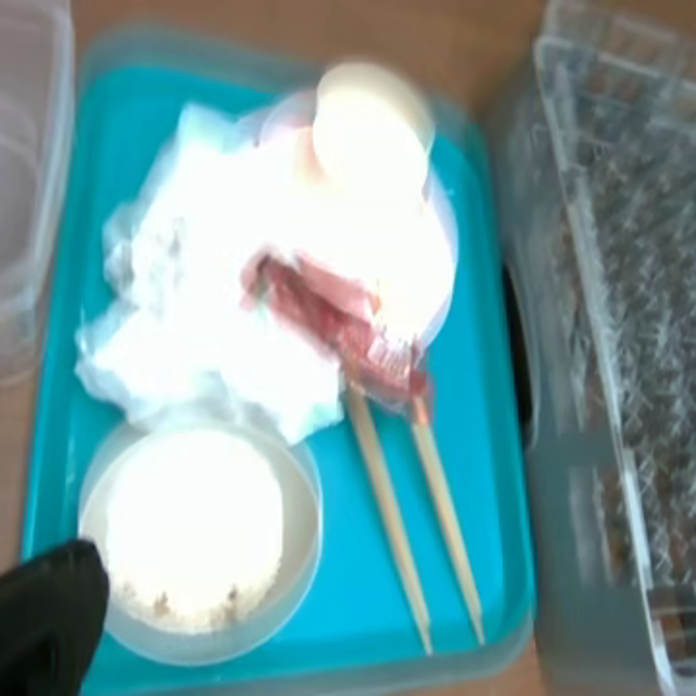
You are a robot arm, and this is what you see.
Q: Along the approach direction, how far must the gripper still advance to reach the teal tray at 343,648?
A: 18.2 centimetres
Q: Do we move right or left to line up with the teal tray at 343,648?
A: left
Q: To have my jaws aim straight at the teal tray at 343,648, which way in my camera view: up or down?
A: down
